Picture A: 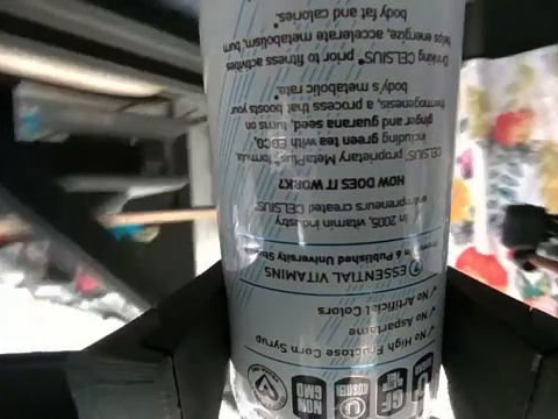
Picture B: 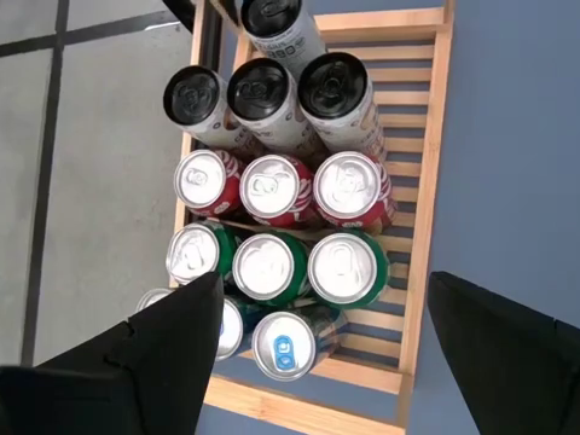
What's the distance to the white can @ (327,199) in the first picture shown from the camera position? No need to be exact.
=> The depth is 7 centimeters.
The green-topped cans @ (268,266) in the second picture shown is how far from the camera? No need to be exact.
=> Roughly 32 centimeters from the viewpoint.
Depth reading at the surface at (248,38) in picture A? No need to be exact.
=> It's roughly 7 centimeters from the lens.
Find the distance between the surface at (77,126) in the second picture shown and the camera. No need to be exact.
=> 154 centimeters from the camera.
